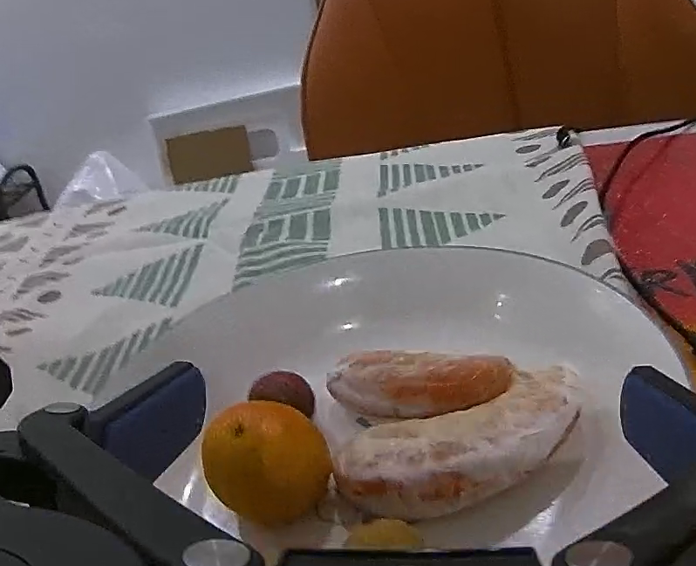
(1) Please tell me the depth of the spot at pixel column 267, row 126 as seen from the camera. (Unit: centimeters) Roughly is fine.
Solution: Around 169 cm.
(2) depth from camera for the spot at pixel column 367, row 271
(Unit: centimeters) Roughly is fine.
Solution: Its depth is about 28 cm.
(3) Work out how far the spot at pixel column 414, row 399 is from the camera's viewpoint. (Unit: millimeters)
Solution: About 223 mm from the camera.
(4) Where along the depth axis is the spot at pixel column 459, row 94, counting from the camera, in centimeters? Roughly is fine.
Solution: That's 70 cm.
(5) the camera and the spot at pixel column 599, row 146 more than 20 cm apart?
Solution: Yes
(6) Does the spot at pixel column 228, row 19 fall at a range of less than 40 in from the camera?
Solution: No
